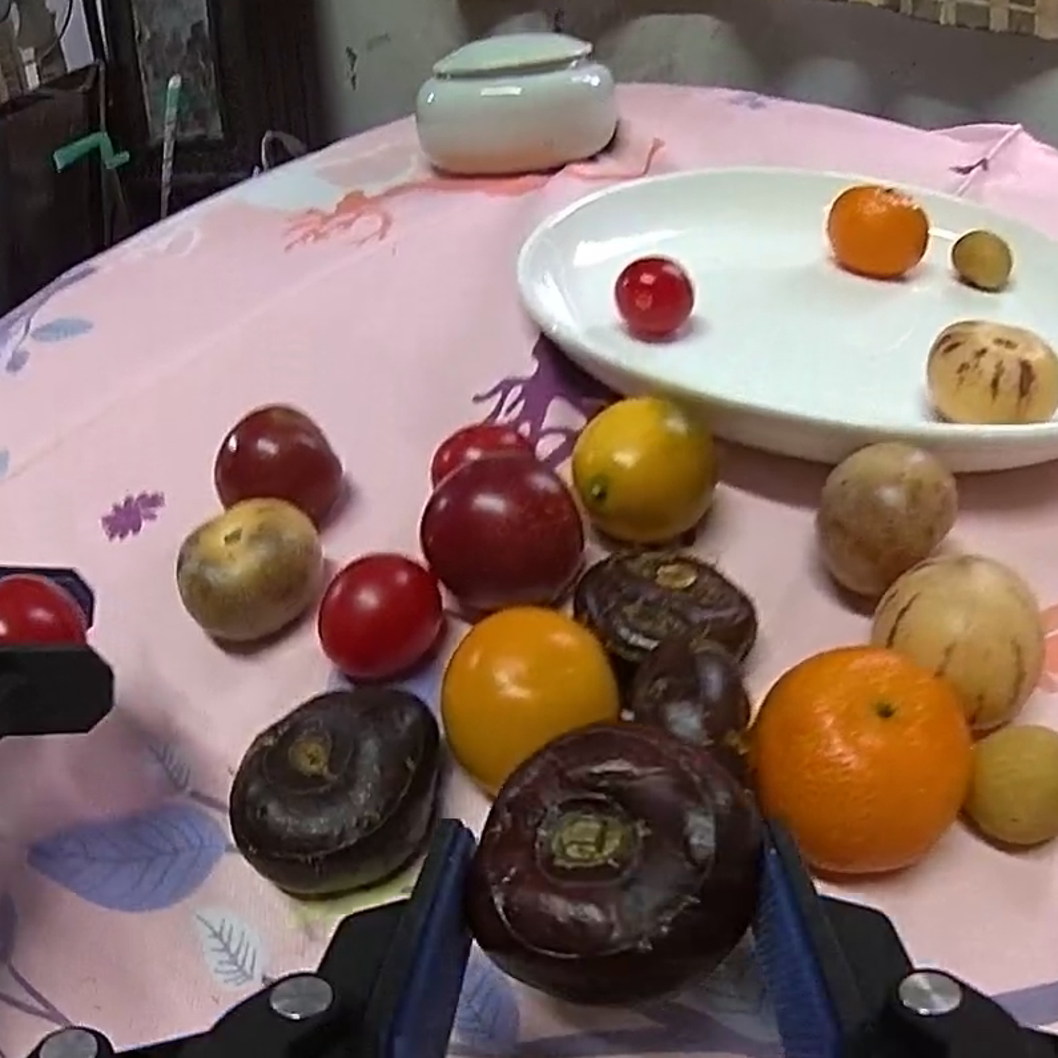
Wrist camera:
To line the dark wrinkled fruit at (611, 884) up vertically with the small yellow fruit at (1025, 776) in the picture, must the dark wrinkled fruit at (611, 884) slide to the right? yes
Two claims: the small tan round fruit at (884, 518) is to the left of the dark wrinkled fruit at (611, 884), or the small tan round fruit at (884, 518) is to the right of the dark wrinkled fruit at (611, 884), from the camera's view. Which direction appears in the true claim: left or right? right
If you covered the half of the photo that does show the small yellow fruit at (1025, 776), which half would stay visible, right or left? left
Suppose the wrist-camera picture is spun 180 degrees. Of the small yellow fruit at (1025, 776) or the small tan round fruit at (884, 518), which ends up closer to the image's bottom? the small tan round fruit
